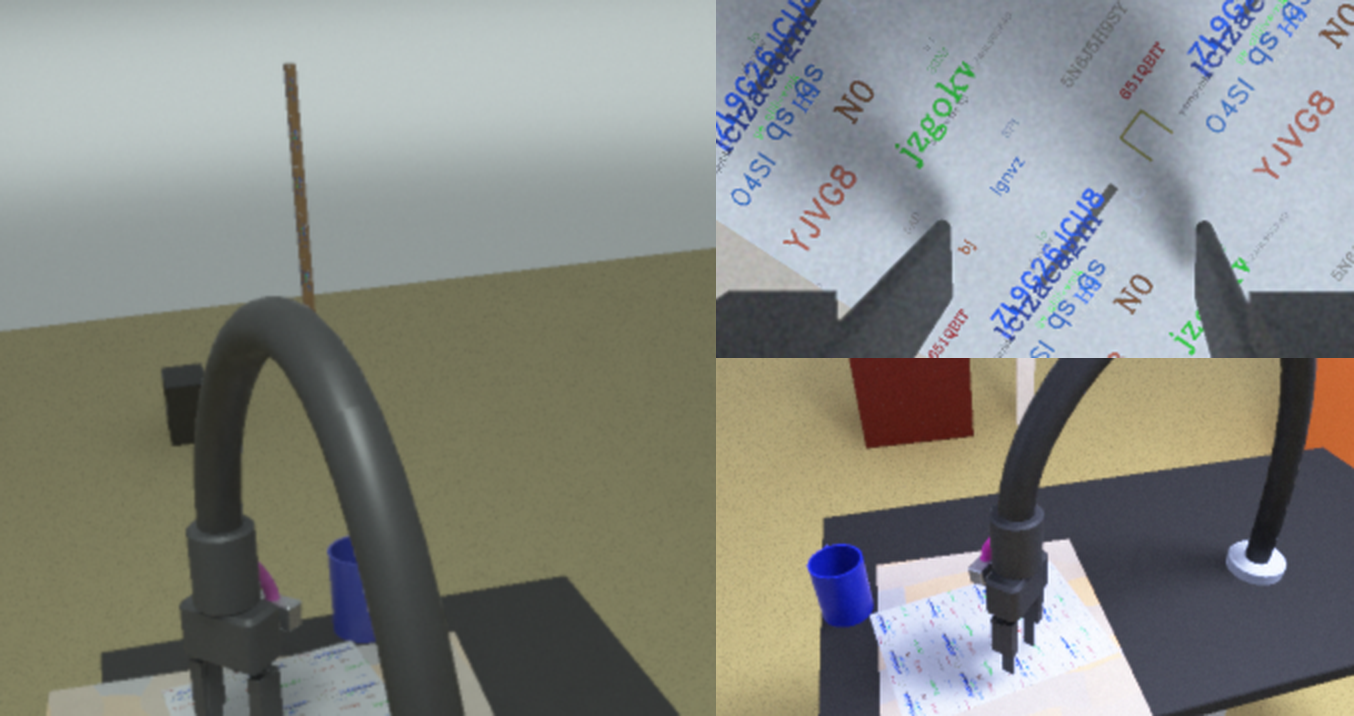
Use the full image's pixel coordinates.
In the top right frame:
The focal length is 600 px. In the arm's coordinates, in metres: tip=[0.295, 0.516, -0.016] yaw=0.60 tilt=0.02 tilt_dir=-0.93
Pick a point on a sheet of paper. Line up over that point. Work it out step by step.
Sheet of paper: at (1176, 48)
Spot straight below the gripper: (1076, 246)
Error right in the image ~ 0.021 m
Error up in the image ~ 0.045 m
Image right, in the arm's axes = (cos(yaw), sin(yaw)) = (cos(0.60), sin(0.60)) = (0.825, 0.565)
Image up, in the arm's axes = (-sin(yaw), cos(yaw)) = (-0.565, 0.825)
Move = error right * image right + error up * image up = 0.021 * (0.825, 0.565) + 0.045 * (-0.565, 0.825) = (-0.008, 0.049) m
Target = tip + move = (0.295, 0.516) + (-0.008, 0.049) = (0.287, 0.565) m
Length of the move = sqrt((-0.008)**2 + 0.049**2) = 0.050 m
Lined up to begin with (within 0.02 m)? 0.050 >= 0.02, so no
